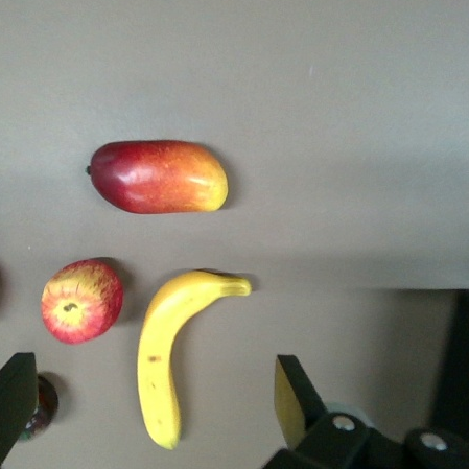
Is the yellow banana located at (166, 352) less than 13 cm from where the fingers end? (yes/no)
no

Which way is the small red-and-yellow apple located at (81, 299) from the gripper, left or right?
left

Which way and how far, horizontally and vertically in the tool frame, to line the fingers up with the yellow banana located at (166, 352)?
0.003 m left; 0.074 m down

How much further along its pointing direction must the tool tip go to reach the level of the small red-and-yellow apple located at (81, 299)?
0.181 m

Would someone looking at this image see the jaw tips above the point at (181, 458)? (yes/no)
yes

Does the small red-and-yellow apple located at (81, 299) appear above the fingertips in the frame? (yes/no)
yes

